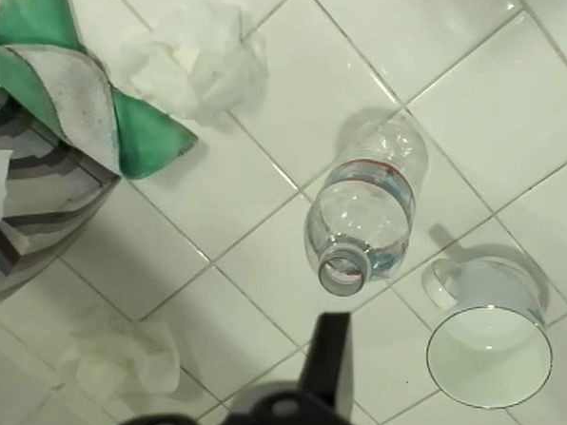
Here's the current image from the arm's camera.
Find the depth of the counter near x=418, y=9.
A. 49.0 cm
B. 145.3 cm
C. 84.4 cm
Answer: A. 49.0 cm
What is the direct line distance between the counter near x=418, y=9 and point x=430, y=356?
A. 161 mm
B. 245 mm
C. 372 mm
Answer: B. 245 mm
